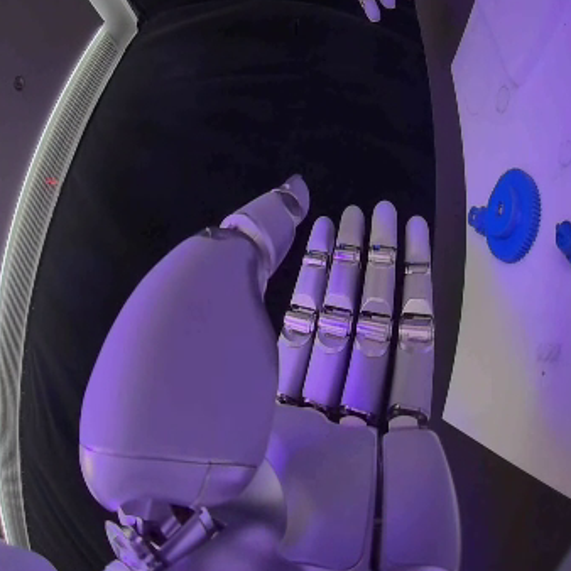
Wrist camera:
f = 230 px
Operator: Given the spot at column 85, row 115 and the spot at column 304, row 102, return the one closer to the camera.
Robot: the spot at column 304, row 102
Operator: Okay, the spot at column 401, row 130 versus the spot at column 103, row 110: which one's closer to the camera?
Robot: the spot at column 401, row 130
Operator: Distance of the spot at column 284, row 141 from the lens? (Unit: inches)
Robot: 25.0 in
Operator: Along the viewing direction, how far away is the spot at column 326, row 81? (Unit: inches)
Robot: 25.1 in
Operator: what is distance between the spot at column 401, row 130 and the spot at column 103, row 110
(Unit: inches)
Robot: 54.5 in
Operator: please estimate depth for the spot at column 154, row 129
(Unit: inches)
Robot: 28.4 in
